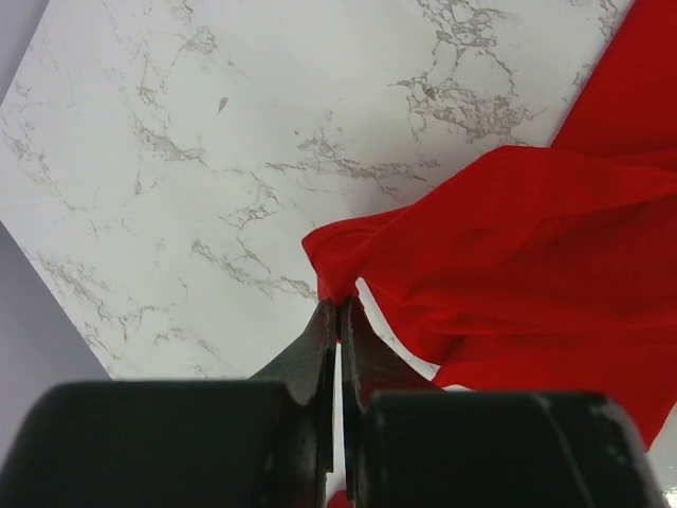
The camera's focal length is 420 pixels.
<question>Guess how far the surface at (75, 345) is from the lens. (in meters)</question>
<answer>Roughly 0.460 m from the viewpoint.</answer>
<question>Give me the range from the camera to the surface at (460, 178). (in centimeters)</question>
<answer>20.2 cm.</answer>
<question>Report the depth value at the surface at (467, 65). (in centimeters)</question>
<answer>Maybe 22.6 cm.</answer>
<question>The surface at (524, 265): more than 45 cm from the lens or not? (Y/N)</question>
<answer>N</answer>
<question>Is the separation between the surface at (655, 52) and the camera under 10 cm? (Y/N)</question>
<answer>N</answer>
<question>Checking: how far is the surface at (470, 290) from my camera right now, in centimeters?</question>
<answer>Estimated at 23.6 cm.</answer>
